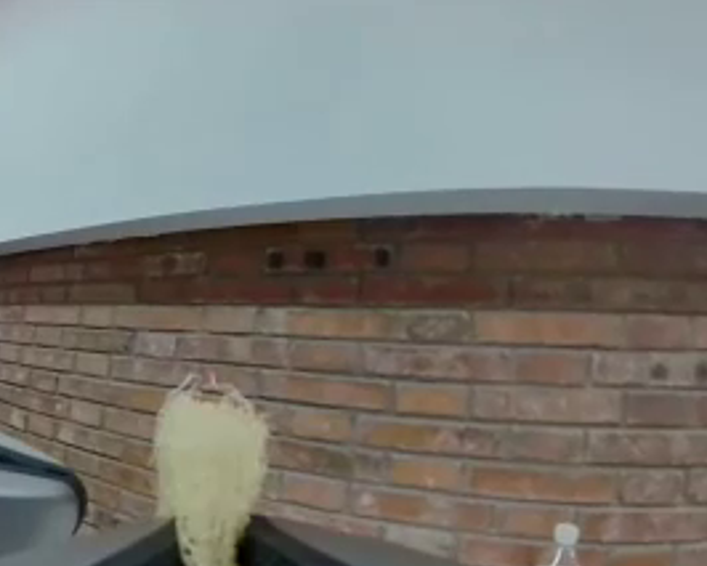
### Distance of the surface at (514, 240) from the lens? Use a full sentence.
The camera sees the surface at (514, 240) at a depth of 68.3 centimeters.

### Depth of the surface at (163, 163) from the viewer? Use a full sentence.
The distance from the camera to the surface at (163, 163) comes out to 66.9 centimeters.

### If you stretched a string from the surface at (514, 240) straight to the surface at (163, 163), how long would it be? Use a full sentence.
The Euclidean distance from the surface at (514, 240) to the surface at (163, 163) measures 62.2 centimeters.

